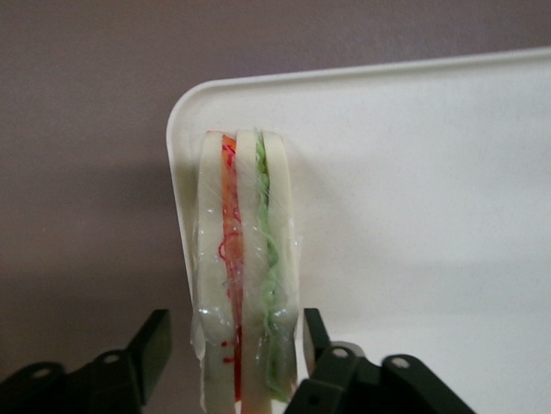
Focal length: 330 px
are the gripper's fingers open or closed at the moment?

the gripper's fingers are open, with a gap between them.

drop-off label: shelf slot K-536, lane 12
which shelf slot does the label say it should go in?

the label says it should go in shelf slot K-536.

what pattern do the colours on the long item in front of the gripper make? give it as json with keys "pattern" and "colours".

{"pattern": "lengthwise stripes", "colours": ["white", "red", "green"]}

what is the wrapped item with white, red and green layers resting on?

it's resting on the white tray, near its left edge.

Let me know the depth of the point at <383, 309>. (in m)

0.23

How far does the camera sit from the sandwich at pixel <245, 275>, in m?

0.15

